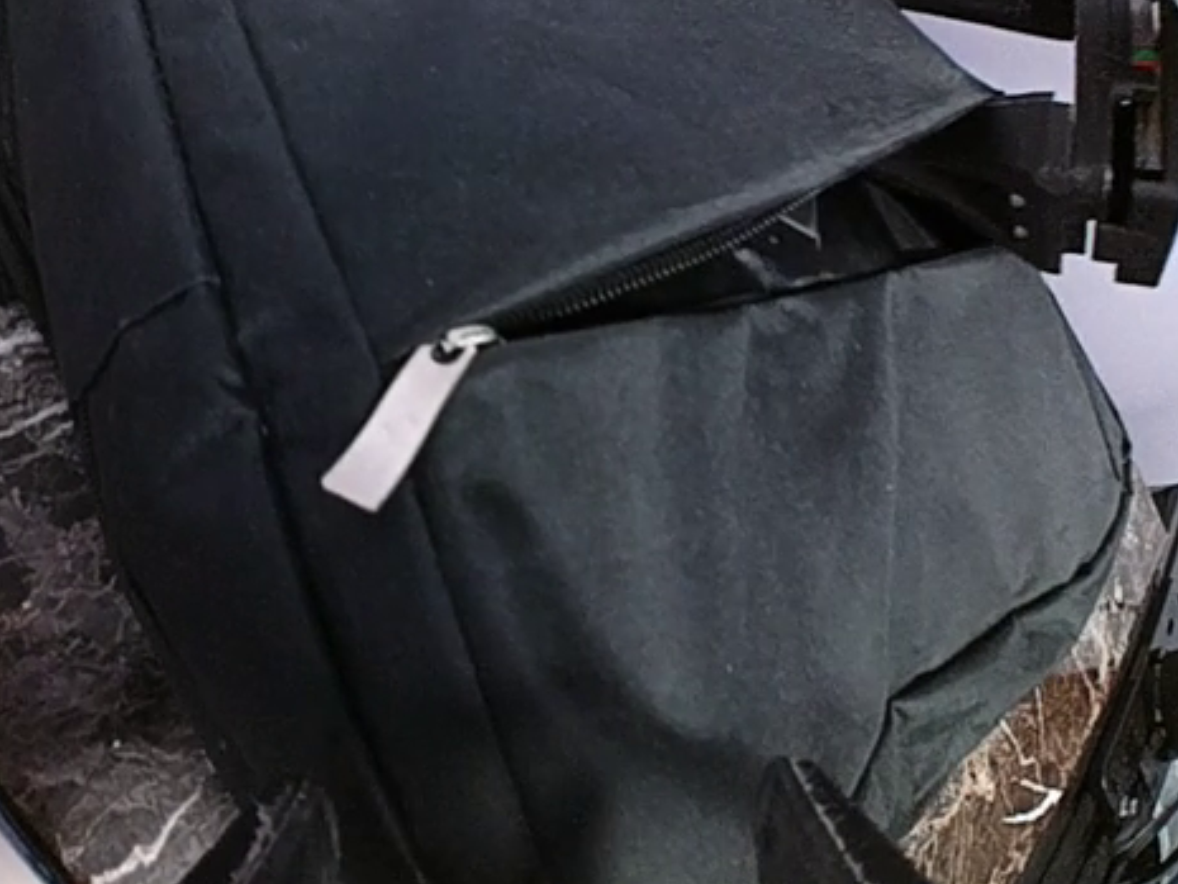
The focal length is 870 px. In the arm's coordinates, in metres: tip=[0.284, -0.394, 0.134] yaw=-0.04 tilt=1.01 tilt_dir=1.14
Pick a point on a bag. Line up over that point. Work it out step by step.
Bag: pixel (457, 115)
Where the gripper would land: (470, 807)
Offset right in the image: about -0.009 m
Offset up in the image: about 0.110 m
Image right, in the arm's axes = (cos(yaw), sin(yaw)) = (cos(-0.04), sin(-0.04)) = (0.999, -0.040)
Image up, in the arm's axes = (-sin(yaw), cos(yaw)) = (0.040, 0.999)
Move = offset right * image right + offset up * image up = -0.009 * (0.999, -0.040) + 0.110 * (0.040, 0.999) = (-0.005, 0.110) m
Target = tip + move = (0.284, -0.394) + (-0.005, 0.110) = (0.279, -0.284) m
Distance to move = sqrt((-0.005)^2 + 0.110^2) = 0.110 m
Lined up before moving (within 0.02 m)? 0.110 >= 0.02, so no
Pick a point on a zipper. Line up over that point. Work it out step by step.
Zipper: pixel (393, 431)
Where the gripper would land: (470, 807)
Offset right in the image: about -0.016 m
Offset up in the image: about 0.050 m
Image right, in the arm's axes = (cos(yaw), sin(yaw)) = (cos(-0.04), sin(-0.04)) = (0.999, -0.040)
Image up, in the arm's axes = (-sin(yaw), cos(yaw)) = (0.040, 0.999)
Move = offset right * image right + offset up * image up = -0.016 * (0.999, -0.040) + 0.050 * (0.040, 0.999) = (-0.014, 0.051) m
Target = tip + move = (0.284, -0.394) + (-0.014, 0.051) = (0.270, -0.343) m
Distance to move = sqrt((-0.014)^2 + 0.051^2) = 0.053 m
Lined up before moving (within 0.02 m)? 0.053 >= 0.02, so no
